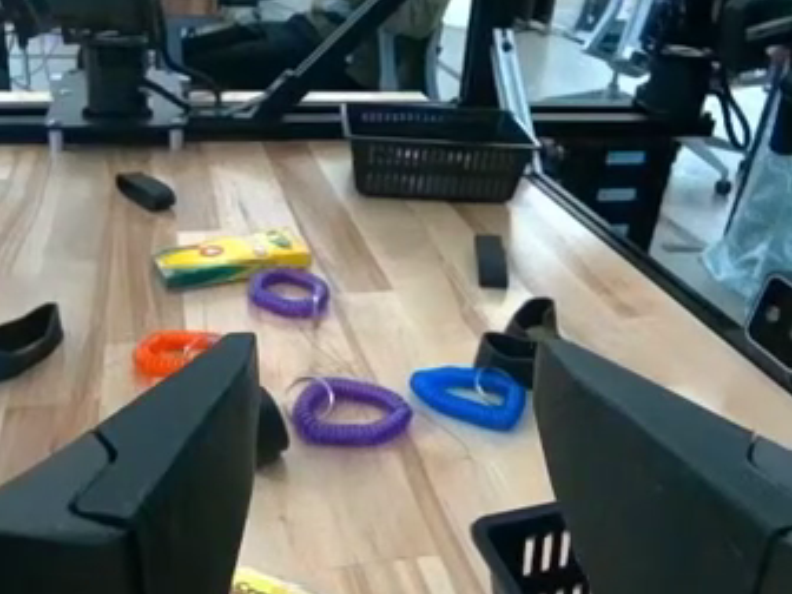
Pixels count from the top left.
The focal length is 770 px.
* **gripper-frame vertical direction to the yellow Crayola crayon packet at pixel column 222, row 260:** down
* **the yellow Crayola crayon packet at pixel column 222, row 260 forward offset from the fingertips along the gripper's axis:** 36 centimeters
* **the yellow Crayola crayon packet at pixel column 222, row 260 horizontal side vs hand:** left
